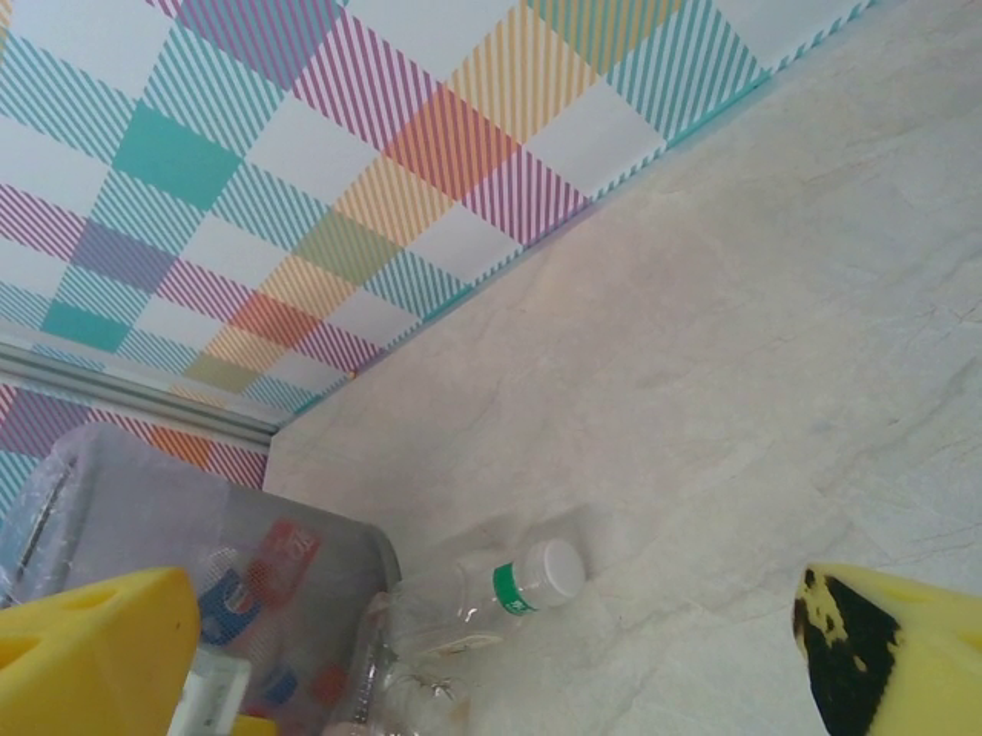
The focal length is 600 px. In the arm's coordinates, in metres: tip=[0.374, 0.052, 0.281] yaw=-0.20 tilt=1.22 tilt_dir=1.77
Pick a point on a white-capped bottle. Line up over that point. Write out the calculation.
White-capped bottle: pixel (462, 606)
Where the gripper would land: (972, 700)
Error right in the image ~ -0.296 m
Error up in the image ~ 0.080 m
Image right, in the arm's axes = (cos(yaw), sin(yaw)) = (cos(-0.20), sin(-0.20)) = (0.980, -0.199)
Image up, in the arm's axes = (-sin(yaw), cos(yaw)) = (0.199, 0.980)
Move = error right * image right + error up * image up = -0.296 * (0.980, -0.199) + 0.080 * (0.199, 0.980) = (-0.274, 0.137) m
New position = tip + move = (0.374, 0.052) + (-0.274, 0.137) = (0.100, 0.189) m
Distance to move = sqrt((-0.274)**2 + 0.137**2) = 0.306 m
Already lined up (within 0.02 m)? 0.306 >= 0.02, so no
